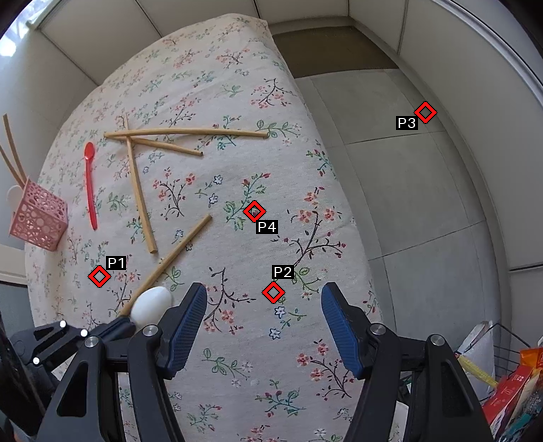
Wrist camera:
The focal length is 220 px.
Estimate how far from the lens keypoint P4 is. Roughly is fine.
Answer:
It's roughly 18 cm from the lens.
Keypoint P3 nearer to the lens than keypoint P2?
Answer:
No.
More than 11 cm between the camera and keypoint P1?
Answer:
Yes.
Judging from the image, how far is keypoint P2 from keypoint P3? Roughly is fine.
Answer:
Looks like 74 cm.
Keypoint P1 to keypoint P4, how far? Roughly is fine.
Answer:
About 21 cm apart.
